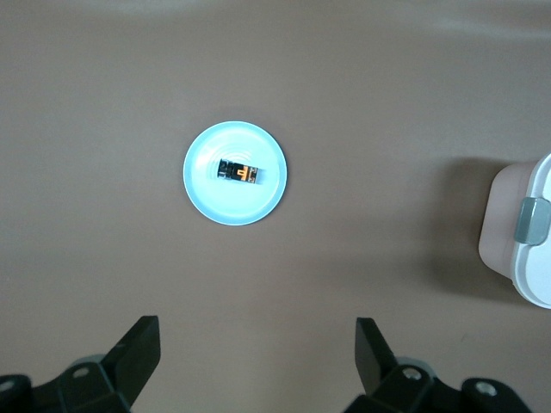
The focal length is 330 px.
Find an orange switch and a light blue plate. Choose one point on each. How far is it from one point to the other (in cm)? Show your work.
Orange switch: pixel (240, 172), depth ≈ 57.5 cm
Light blue plate: pixel (207, 194), depth ≈ 61.5 cm
Difference in the image plane ≈ 7.5 cm
Depth difference = 61.5 - 57.5 = 4.0 cm
Total distance = √(difference in the image plane² + depth difference²) = √(7.5² + 4.0²) = 8.5 cm
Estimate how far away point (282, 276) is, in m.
0.629
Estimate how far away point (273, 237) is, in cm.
62.3
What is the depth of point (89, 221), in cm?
62.8
